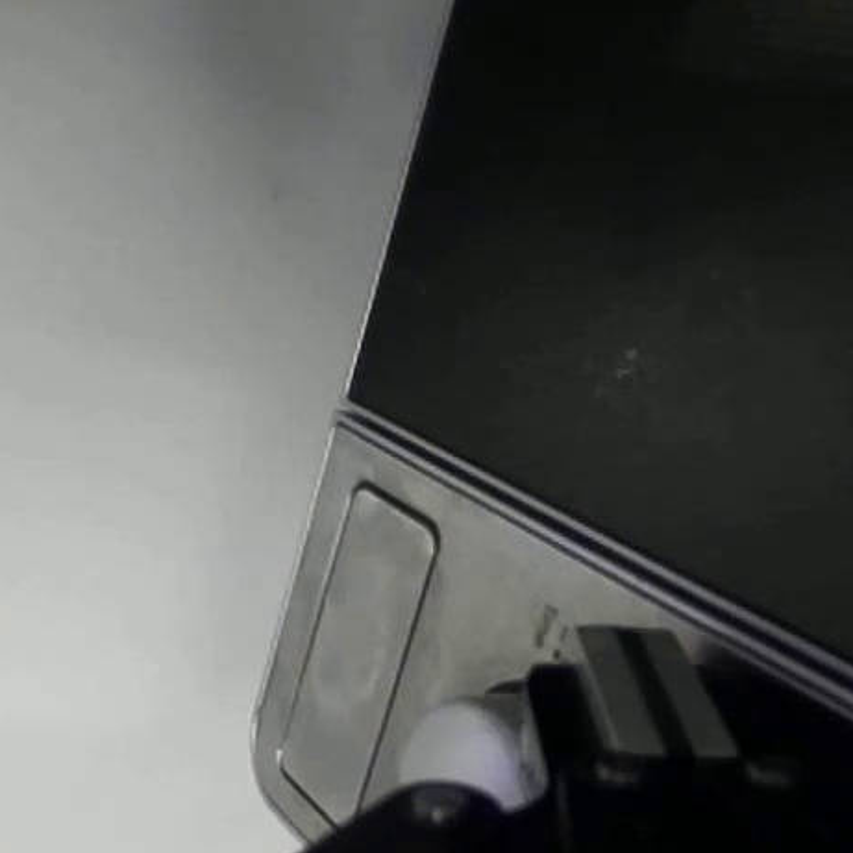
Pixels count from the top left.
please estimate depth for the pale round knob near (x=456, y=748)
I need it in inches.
7

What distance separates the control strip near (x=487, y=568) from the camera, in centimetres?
20

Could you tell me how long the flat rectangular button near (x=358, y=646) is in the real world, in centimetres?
6

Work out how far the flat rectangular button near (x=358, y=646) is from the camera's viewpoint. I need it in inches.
9

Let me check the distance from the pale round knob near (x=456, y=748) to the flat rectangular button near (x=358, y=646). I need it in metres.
0.04

